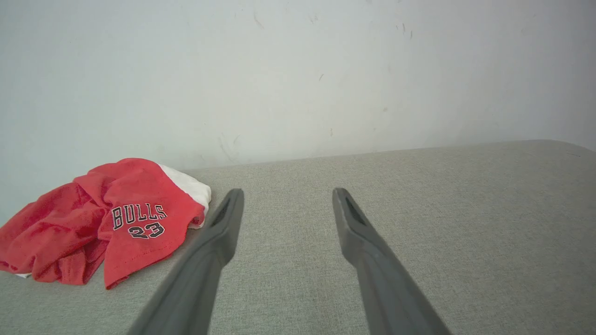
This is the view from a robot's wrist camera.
Relative to the camera, the surface at 506,67 sits at a depth of 494 mm.
Relative to the camera, the garment at 92,224 sits at a depth of 263 mm.
Relative to the camera, the surface at 51,319 sits at a depth of 203 mm.
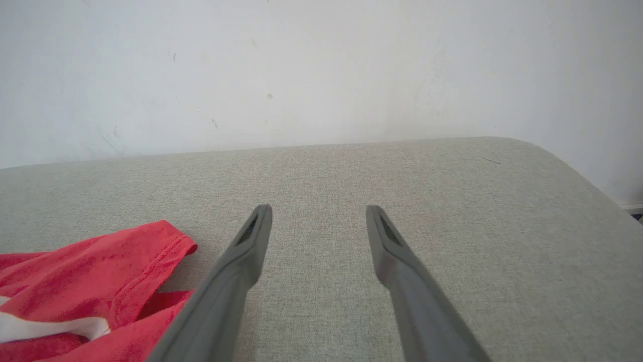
Relative to the camera, the garment at 90,287 sits at a depth of 178 mm.
Relative to the camera, the surface at 502,219 sits at a depth of 232 mm.
Relative to the camera, the surface at 121,182 sits at a depth of 332 mm.
